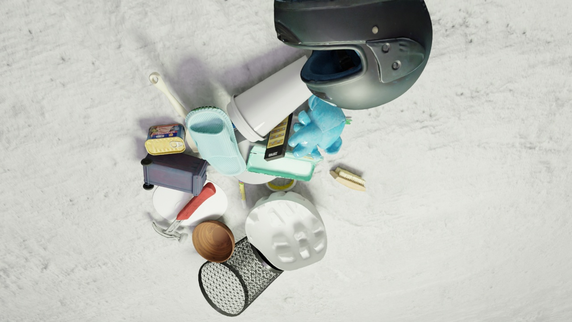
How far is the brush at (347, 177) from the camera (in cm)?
123.9
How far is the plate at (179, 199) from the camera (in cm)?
127.4
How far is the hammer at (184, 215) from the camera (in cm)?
123.6
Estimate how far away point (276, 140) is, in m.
1.008
